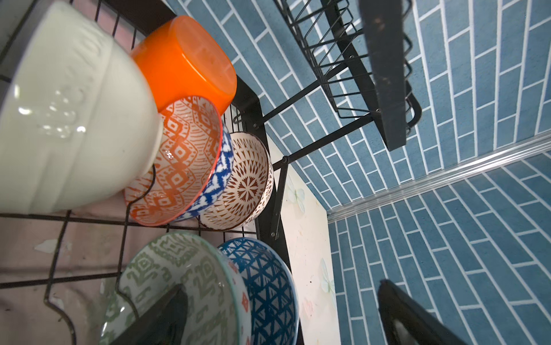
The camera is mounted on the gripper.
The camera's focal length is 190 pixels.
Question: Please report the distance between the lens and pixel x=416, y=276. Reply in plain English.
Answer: Pixel x=416, y=276 is at a depth of 49.8 centimetres.

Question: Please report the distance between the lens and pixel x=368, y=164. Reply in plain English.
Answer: Pixel x=368, y=164 is at a depth of 60.4 centimetres.

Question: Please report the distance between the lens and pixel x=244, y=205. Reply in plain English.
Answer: Pixel x=244, y=205 is at a depth of 25.8 centimetres.

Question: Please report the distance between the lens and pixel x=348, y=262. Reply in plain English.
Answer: Pixel x=348, y=262 is at a depth of 62.4 centimetres.

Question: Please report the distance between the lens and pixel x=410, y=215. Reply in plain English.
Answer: Pixel x=410, y=215 is at a depth of 59.7 centimetres.

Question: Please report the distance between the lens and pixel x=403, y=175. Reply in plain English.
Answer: Pixel x=403, y=175 is at a depth of 62.2 centimetres.

